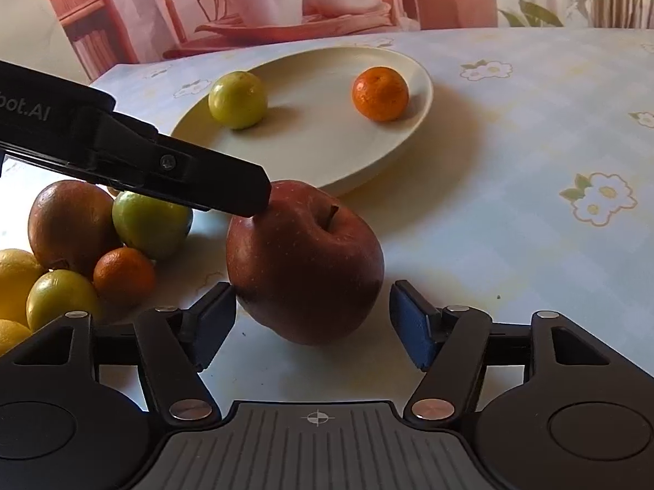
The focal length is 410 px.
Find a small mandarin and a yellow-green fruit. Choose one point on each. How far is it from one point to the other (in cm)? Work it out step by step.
Small mandarin: at (380, 94), depth ≈ 26.5 cm
Yellow-green fruit: at (238, 98), depth ≈ 30.3 cm
Offset across the image ≈ 10.0 cm
Depth offset = 30.3 - 26.5 = 3.8 cm
Total distance = sqrt(offset across the image^2 + depth offset^2) = sqrt(10.0^2 + 3.8^2) = 10.7 cm
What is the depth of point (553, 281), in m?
0.160
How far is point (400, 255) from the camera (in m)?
0.199
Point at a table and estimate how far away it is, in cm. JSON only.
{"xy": [580, 260], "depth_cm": 16.3}
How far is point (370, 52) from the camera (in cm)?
32.7
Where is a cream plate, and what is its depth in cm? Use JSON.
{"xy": [327, 161], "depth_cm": 26.4}
